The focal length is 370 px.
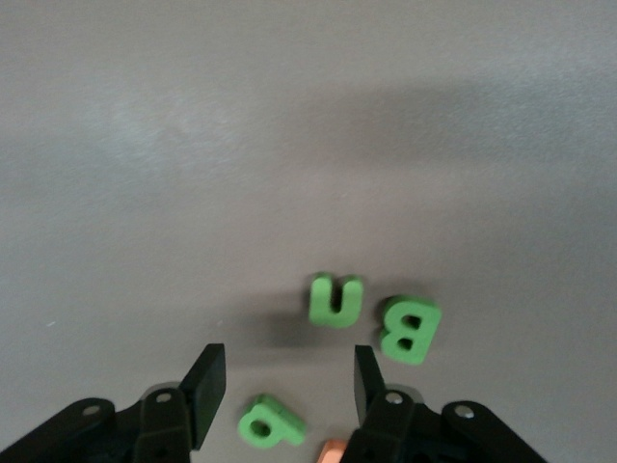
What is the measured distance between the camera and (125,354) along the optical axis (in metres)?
0.195

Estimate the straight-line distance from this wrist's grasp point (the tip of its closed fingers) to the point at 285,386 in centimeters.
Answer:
3.7

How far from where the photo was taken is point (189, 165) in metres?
0.169

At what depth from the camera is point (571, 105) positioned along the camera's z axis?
155 mm

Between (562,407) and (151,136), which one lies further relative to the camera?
(562,407)

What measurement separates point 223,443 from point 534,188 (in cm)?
20.7

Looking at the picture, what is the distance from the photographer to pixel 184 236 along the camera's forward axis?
17.7cm

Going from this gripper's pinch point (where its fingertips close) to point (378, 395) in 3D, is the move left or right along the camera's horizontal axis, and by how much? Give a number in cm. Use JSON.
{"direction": "right", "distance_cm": 3.1}

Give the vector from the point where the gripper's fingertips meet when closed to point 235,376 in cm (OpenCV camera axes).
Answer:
(-3.0, 1.2, 3.2)

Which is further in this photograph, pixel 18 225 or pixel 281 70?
pixel 18 225

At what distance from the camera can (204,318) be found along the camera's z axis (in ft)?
0.617

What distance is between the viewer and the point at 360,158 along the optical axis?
0.540ft

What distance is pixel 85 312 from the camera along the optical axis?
0.190 m

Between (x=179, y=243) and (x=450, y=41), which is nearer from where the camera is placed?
(x=450, y=41)

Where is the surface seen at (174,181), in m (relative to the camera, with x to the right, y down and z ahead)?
(-0.063, -0.025, 0.171)

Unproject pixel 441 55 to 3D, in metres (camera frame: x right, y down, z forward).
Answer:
(0.053, -0.074, 0.152)

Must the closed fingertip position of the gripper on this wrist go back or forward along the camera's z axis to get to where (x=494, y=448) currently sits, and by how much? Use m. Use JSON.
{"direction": "back", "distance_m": 0.073}

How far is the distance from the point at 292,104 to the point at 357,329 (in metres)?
0.111

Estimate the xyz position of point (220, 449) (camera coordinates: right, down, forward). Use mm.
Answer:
(-52, 121, 209)

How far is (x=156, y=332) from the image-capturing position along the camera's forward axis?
7.53 inches

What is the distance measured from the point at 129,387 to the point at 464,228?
19.1 cm

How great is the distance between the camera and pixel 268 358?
19.3 cm

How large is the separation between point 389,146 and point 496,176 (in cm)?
4.9

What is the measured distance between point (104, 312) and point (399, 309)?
0.484 ft

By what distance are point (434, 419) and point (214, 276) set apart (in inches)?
4.53
